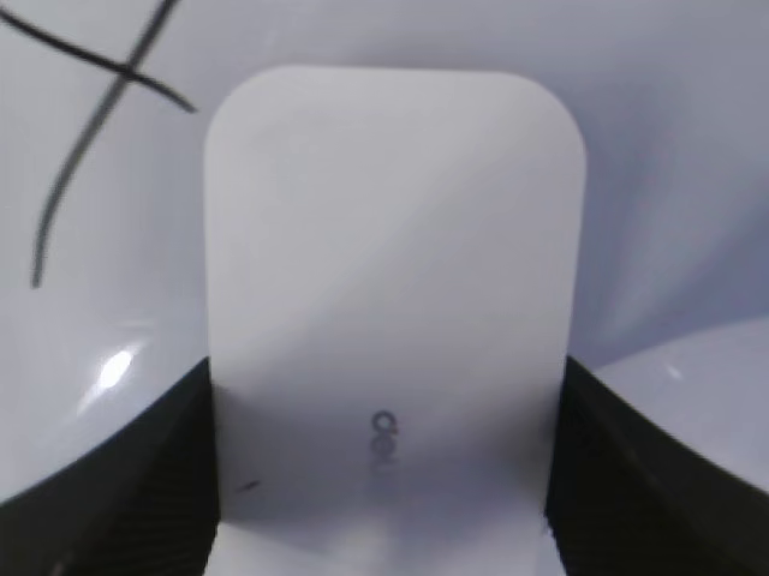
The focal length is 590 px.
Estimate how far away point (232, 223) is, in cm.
9.7
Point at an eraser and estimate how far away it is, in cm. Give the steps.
Pixel: (391, 275)
Edge pixels: (209, 321), (570, 321)
Size in the image = 570 − 209 = 361 px
True size ≈ 6.2 cm
Depth = focal length × true size ÷ size in the image = 590 × 6.2 ÷ 361 = 10.1 cm
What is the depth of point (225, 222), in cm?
9.7
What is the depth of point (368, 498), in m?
0.108
